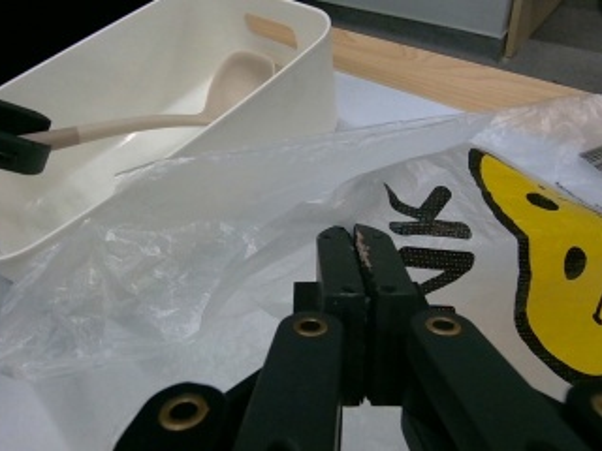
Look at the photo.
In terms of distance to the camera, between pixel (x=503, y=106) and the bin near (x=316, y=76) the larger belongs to pixel (x=503, y=106).
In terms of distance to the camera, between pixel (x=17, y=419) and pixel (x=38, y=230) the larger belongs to pixel (x=38, y=230).
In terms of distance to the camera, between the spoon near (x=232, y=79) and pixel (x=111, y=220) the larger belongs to the spoon near (x=232, y=79).
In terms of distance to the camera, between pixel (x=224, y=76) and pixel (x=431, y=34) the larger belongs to pixel (x=431, y=34).
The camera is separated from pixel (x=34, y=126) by 29.2 cm.
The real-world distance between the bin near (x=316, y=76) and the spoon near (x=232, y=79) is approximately 12.9 cm.
